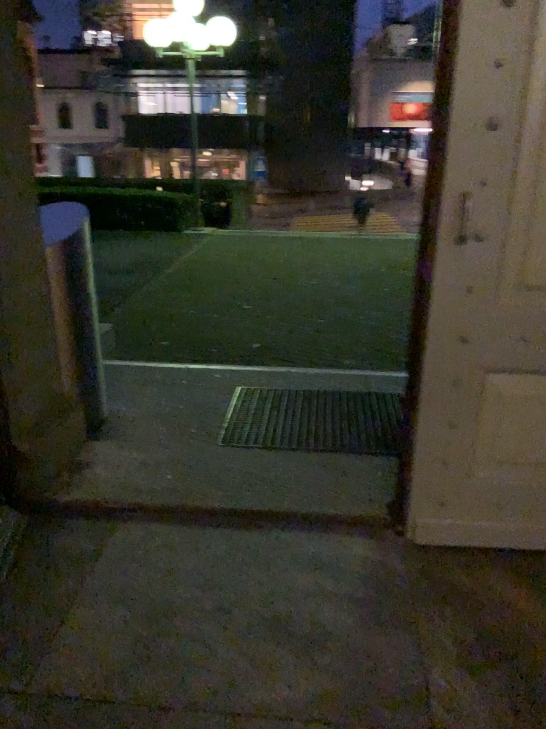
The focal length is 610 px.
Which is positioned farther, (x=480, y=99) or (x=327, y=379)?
(x=327, y=379)

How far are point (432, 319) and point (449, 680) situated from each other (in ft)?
3.32

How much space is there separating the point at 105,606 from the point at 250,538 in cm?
54

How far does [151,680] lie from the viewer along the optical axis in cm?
159

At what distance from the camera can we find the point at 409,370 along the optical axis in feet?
6.72

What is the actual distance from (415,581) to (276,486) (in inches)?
27.1

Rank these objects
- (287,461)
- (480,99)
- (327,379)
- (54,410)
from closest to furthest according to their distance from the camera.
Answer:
(480,99)
(54,410)
(287,461)
(327,379)

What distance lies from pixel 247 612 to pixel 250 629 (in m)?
0.07

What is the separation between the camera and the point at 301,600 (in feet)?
6.14

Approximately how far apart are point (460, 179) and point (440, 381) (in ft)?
2.03

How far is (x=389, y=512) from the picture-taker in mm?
2244

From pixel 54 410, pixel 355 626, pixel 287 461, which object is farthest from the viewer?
pixel 287 461

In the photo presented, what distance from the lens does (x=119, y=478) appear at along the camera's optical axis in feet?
8.15

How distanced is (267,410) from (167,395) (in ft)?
1.91

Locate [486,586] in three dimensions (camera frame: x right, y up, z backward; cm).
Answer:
(69, -73, -194)

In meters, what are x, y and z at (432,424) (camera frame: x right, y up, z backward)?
(0.53, -0.22, -1.99)

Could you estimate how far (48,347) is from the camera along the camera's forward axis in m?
2.35

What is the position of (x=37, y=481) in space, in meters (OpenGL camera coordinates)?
(-0.91, -0.48, -2.35)

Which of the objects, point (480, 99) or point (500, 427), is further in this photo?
point (500, 427)

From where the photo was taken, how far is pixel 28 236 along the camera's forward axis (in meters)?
2.23

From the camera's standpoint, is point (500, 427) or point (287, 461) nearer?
point (500, 427)

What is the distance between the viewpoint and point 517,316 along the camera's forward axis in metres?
1.83

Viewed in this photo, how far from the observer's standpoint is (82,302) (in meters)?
2.68
